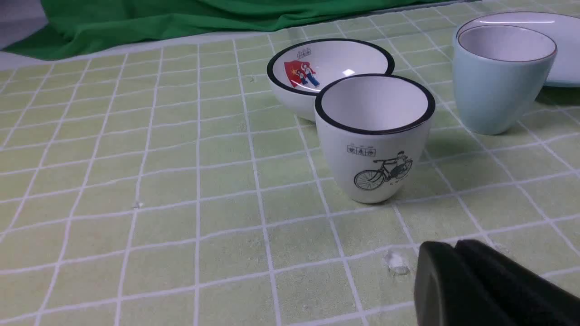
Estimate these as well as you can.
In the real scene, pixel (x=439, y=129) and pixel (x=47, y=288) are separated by thirty-three centimetres, point to point.
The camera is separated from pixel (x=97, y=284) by twenty-seven centimetres.
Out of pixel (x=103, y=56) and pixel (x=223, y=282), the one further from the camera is pixel (x=103, y=56).
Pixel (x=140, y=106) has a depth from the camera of forty-four centimetres.
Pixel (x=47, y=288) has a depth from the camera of twenty-seven centimetres.
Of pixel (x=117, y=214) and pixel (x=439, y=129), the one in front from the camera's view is pixel (x=117, y=214).
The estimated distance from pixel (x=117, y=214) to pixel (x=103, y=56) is thirty-one centimetres.
